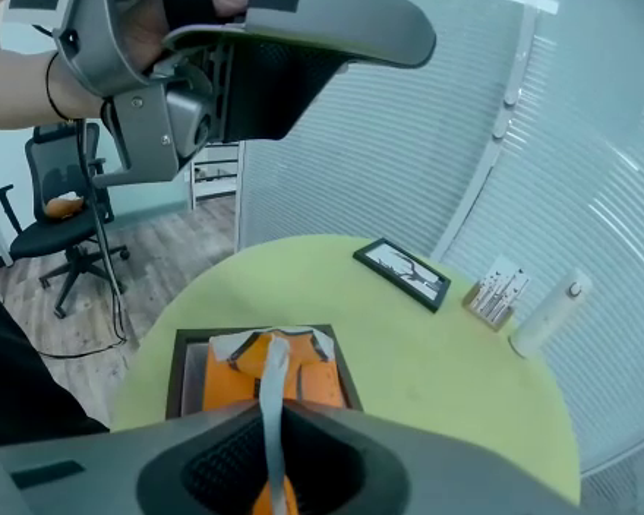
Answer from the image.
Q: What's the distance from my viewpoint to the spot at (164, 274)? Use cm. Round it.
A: Approx. 109 centimeters
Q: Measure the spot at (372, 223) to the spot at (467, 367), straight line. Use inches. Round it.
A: Approx. 21 inches
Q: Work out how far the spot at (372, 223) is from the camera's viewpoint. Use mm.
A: Approx. 750 millimeters
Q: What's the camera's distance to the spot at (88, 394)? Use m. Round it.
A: Approx. 0.45 meters
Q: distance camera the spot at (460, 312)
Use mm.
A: Approx. 406 millimeters
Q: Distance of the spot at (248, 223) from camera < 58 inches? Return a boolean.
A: True
